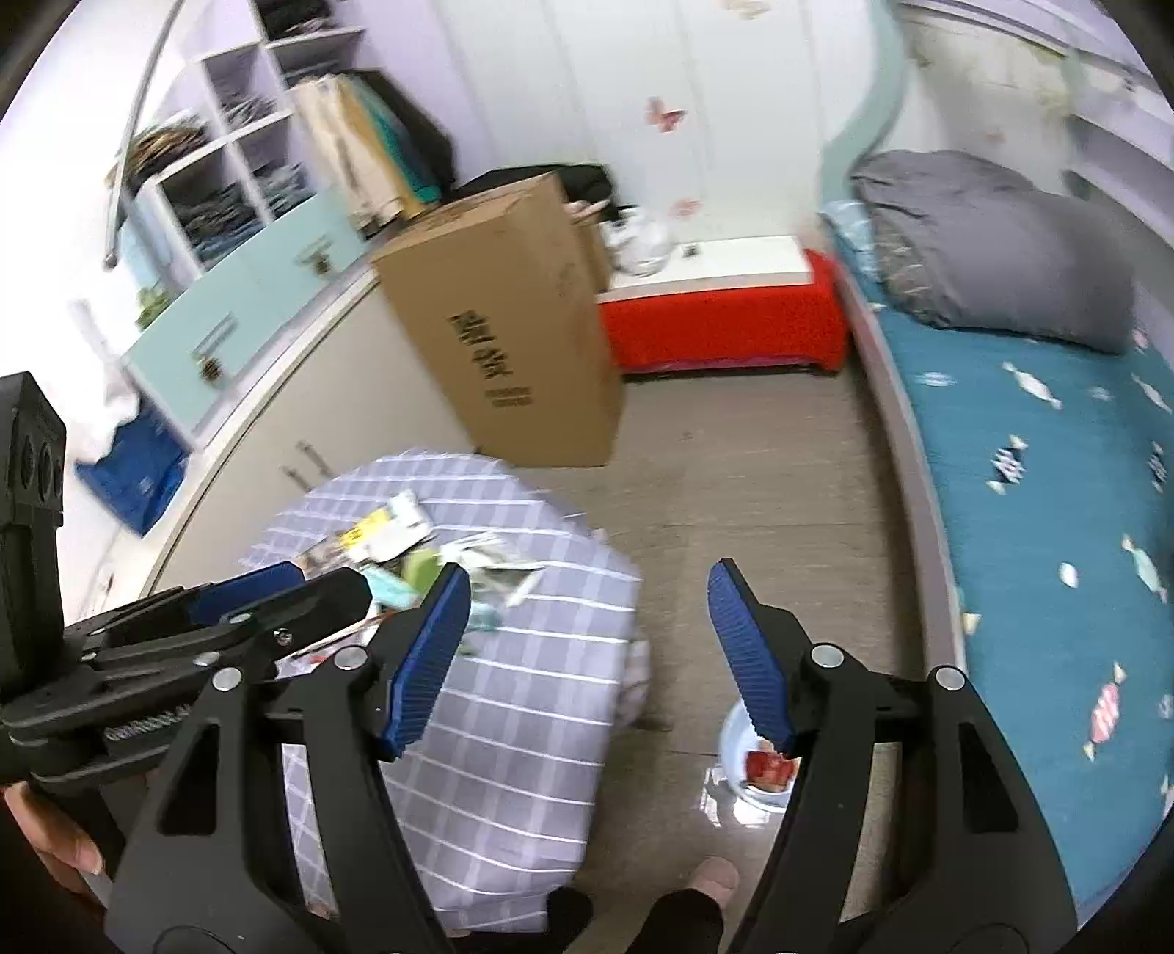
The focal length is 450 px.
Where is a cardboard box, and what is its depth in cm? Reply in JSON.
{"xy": [491, 289], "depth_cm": 101.4}
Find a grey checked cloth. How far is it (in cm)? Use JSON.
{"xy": [495, 793], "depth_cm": 26.5}
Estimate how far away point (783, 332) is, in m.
1.300
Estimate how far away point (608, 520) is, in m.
1.278
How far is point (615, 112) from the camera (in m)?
1.187
